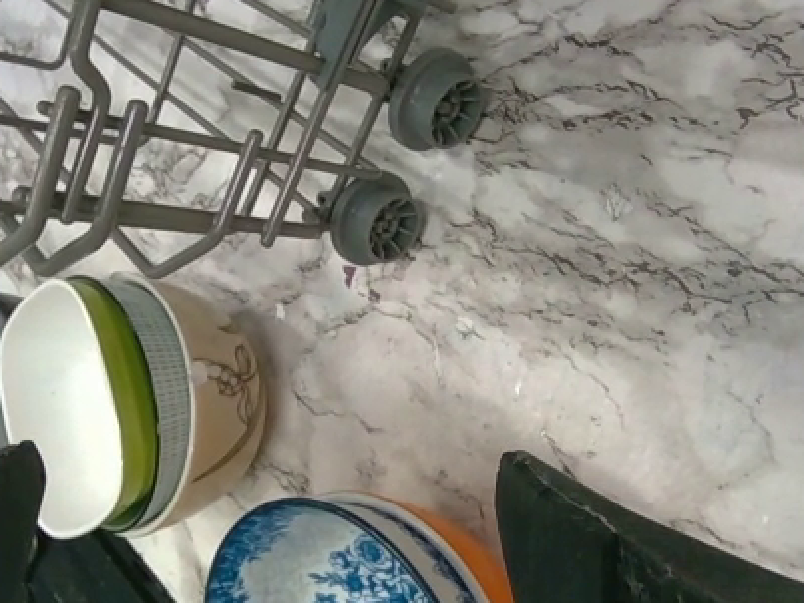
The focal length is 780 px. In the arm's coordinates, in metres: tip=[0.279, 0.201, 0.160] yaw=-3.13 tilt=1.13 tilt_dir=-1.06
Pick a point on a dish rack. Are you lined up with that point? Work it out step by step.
Dish rack: pixel (313, 66)
Where the gripper would land if it went straight down: (609, 437)
Offset right in the picture ≈ -0.047 m
Offset up in the picture ≈ 0.113 m
Picture right, in the arm's axes = (cos(yaw), sin(yaw)) = (cos(-3.13), sin(-3.13)) = (-1.000, -0.012)
Picture up, in the arm's axes = (-sin(yaw), cos(yaw)) = (0.012, -1.000)
Move = offset right · picture right + offset up · picture up = -0.047 · (-1.000, -0.012) + 0.113 · (0.012, -1.000) = (0.048, -0.112) m
Target = tip + move = (0.279, 0.201) + (0.048, -0.112) = (0.327, 0.089) m
Distance to move = √(0.048² + (-0.112)²) = 0.122 m
Lined up (within 0.02 m)? 0.122 ≥ 0.02, so no
